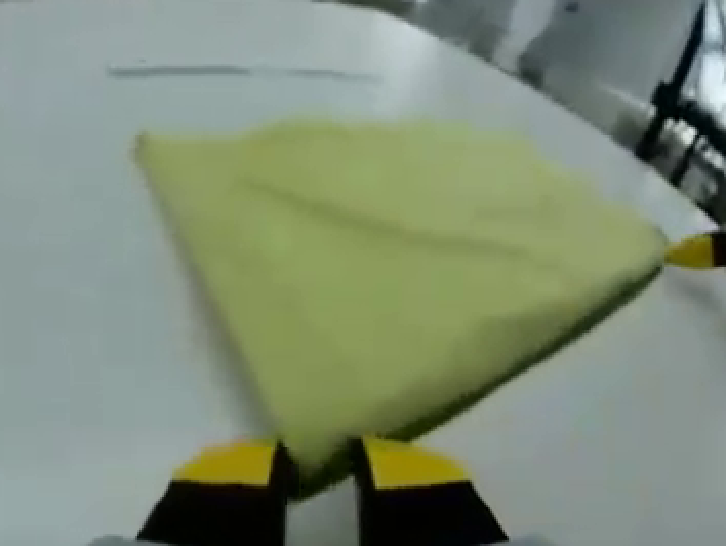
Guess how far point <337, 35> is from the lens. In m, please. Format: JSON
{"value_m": 0.606}
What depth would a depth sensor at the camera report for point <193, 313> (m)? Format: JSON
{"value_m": 0.150}
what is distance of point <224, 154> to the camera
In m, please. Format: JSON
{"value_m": 0.233}
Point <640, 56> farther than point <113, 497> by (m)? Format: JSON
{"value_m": 3.280}
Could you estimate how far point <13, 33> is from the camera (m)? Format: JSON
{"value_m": 0.356}
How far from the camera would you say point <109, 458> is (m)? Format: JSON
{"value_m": 0.101}
